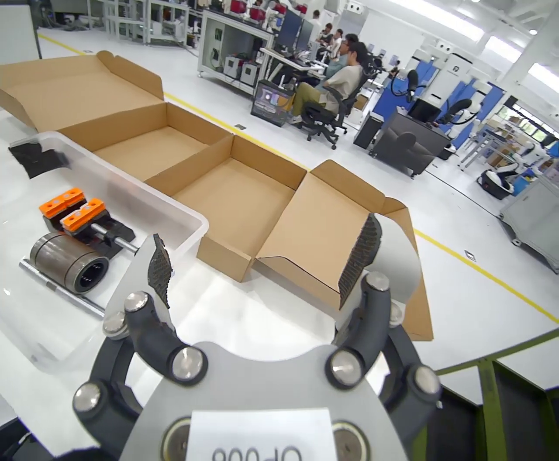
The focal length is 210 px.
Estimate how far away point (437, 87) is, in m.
2.684
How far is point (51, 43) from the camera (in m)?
2.604
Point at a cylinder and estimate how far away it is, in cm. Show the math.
Pixel: (61, 256)
Edge pixels: (56, 281), (80, 241)
Size in pixels = sqrt((80 - 56)^2 + (281 - 241)^2) = 47 px
Physical size: about 5.2 cm
Depth = focal length * physical size / size in pixels = 210 * 5.2 / 47 = 23.2 cm
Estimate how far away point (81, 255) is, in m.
0.244
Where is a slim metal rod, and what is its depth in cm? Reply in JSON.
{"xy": [78, 301], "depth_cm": 25.2}
